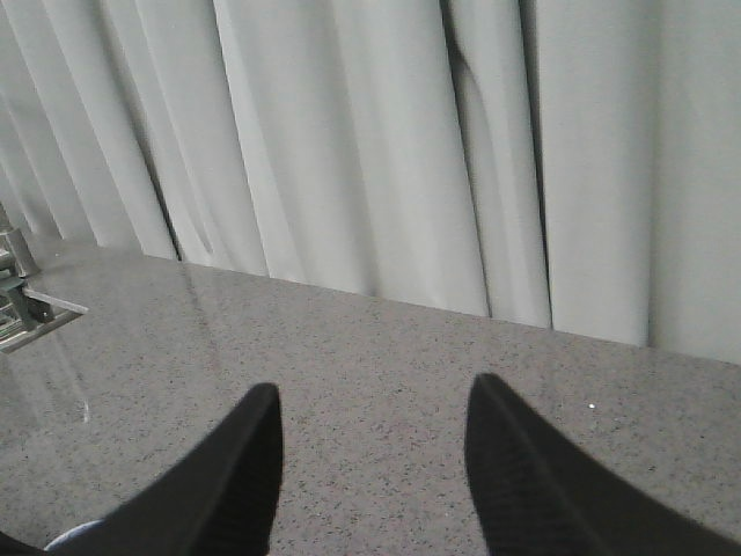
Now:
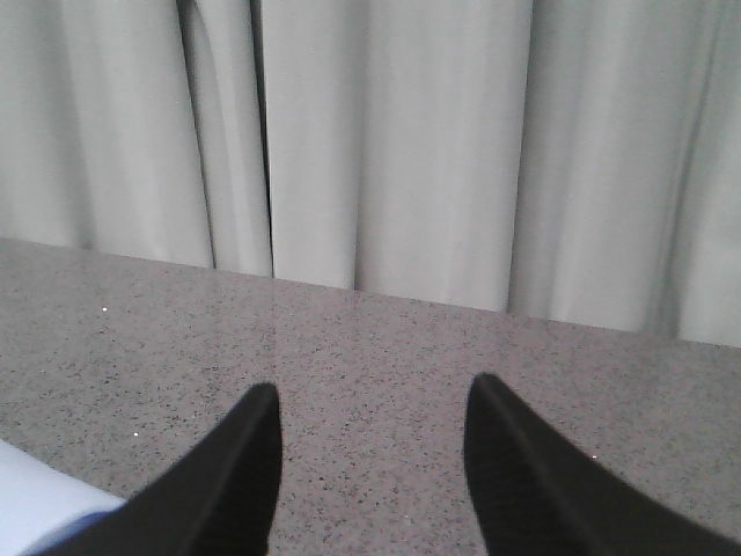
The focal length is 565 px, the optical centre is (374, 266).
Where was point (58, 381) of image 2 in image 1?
[373, 444]
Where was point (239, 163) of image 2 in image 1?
[514, 219]
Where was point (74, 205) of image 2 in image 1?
[363, 258]
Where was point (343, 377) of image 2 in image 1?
[652, 465]
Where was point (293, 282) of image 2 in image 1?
[574, 334]
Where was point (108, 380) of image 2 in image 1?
[414, 446]
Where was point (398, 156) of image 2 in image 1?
[702, 200]
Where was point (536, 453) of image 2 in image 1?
on the gripper
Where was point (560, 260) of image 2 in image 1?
out of view
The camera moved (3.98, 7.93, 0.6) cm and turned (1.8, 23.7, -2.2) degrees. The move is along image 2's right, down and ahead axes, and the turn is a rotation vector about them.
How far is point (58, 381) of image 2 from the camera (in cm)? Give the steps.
Match in image 1: (373, 444)
Lens distortion: small
Corrected for the turn = (373, 444) rotated by (-1.8, -23.7, 2.2) degrees = (115, 477)
Parallax in y = 477 - 381 = 96 px
Pixels from centre = 477 - 266 = 211 px
Depth = (focal length · move down - pixels from centre · move ahead) / parallax = (565 · 7.93 - 211 · 0.6) / 96 = (4480.45 - 126.6) / 96 = 4353.85 / 96 = 45.4 cm
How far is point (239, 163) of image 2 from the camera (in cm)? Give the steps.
Match in image 1: (514, 219)
Lens distortion: small
Corrected for the turn = (514, 219) rotated by (-1.8, -23.7, 2.2) degrees = (278, 238)
Parallax in y = 238 - 163 = 75 px
Pixels from centre = 238 - 266 = -28 px
Depth = (focal length · move down - pixels from centre · move ahead) / parallax = (565 · 7.93 - (-28) · 0.6) / 75 = (4480.45 - (-16.8)) / 75 = 4497.25 / 75 = 60.0 cm
